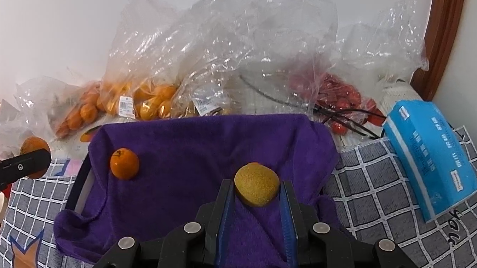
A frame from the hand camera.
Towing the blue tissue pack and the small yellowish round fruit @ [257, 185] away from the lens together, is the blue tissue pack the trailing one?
No.
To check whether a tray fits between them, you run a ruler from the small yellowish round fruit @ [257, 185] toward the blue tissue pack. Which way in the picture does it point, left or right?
Right.
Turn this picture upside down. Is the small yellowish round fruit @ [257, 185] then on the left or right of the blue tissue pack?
Right.
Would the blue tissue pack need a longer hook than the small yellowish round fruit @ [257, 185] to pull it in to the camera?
Yes.
